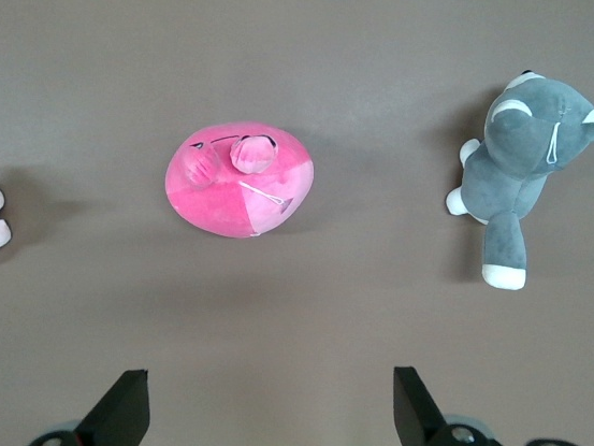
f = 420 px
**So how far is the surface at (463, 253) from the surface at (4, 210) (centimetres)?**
70.6 centimetres

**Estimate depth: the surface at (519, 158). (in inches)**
19.1 inches

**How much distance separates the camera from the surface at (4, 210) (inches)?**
25.0 inches

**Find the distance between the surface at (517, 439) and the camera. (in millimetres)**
683 millimetres

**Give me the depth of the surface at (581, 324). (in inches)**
25.5 inches

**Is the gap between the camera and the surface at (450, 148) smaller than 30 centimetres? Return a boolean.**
false

